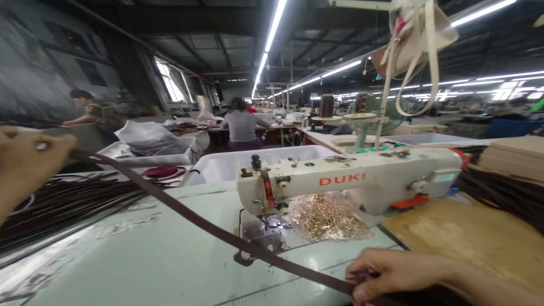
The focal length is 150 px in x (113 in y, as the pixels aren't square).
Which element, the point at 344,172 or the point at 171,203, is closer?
the point at 171,203

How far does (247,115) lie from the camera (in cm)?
166.7

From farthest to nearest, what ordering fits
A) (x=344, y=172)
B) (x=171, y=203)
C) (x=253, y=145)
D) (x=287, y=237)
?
(x=253, y=145) → (x=287, y=237) → (x=344, y=172) → (x=171, y=203)

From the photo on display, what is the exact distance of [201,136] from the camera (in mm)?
2017

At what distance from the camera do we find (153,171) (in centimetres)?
89.6

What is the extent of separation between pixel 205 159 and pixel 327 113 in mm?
930

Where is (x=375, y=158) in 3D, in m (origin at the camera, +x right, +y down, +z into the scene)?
(0.237, 0.016, 0.323)

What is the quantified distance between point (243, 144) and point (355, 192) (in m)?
1.684

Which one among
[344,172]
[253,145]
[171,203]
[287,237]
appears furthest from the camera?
[253,145]

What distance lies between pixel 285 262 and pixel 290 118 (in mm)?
3499

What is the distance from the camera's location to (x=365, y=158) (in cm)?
32.8

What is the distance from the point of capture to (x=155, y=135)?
1.595 m

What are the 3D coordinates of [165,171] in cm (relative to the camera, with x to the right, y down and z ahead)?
(-56.4, 13.7, 90.8)

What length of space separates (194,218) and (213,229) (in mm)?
36

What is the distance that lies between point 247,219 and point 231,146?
5.372 feet

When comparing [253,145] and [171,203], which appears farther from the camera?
[253,145]

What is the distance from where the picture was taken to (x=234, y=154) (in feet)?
4.271

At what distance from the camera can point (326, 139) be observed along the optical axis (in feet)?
4.692

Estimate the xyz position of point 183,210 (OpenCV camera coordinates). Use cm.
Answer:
(-13.0, 11.4, 24.1)

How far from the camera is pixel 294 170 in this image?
29.0 cm

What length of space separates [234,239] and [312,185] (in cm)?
17.2

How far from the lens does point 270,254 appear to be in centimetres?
20.9
